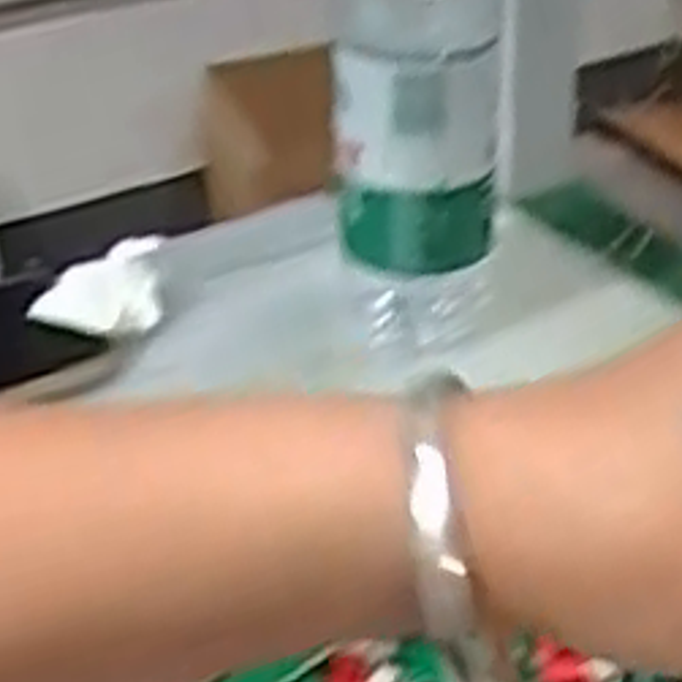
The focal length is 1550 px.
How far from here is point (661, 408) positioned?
0.798 ft

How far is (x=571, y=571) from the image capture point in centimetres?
23.6

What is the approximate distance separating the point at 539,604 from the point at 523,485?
1.9cm

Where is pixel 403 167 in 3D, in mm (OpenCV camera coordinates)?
(24, -65, 581)

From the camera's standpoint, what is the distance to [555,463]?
24.2 cm

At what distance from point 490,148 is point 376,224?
5.2cm

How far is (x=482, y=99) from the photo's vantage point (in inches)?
22.38

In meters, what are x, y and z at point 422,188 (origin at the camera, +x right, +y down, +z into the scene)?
(0.031, -0.058, 0.589)

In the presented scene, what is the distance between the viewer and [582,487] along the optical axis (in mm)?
238

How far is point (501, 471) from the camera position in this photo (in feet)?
0.80

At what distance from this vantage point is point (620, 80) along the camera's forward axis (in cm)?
264.4

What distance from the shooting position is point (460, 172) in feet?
1.91

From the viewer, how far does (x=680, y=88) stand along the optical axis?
269.2 centimetres

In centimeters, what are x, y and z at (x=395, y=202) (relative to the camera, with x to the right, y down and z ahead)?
(2.1, -5.2, 58.4)

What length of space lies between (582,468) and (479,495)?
0.02 m
